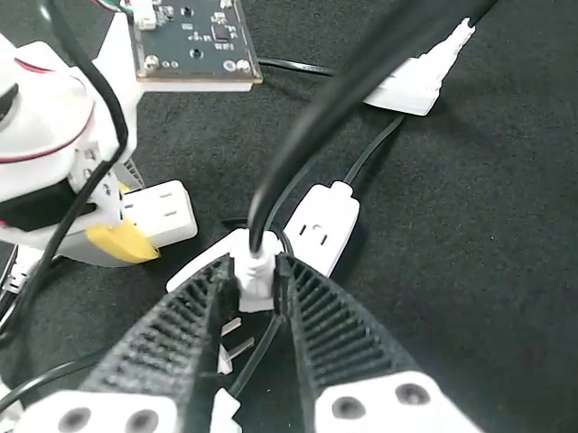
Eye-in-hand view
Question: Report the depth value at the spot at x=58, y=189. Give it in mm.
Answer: approximately 143 mm

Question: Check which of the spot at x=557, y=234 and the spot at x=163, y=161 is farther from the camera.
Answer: the spot at x=163, y=161

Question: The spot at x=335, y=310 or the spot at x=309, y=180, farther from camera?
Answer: the spot at x=309, y=180

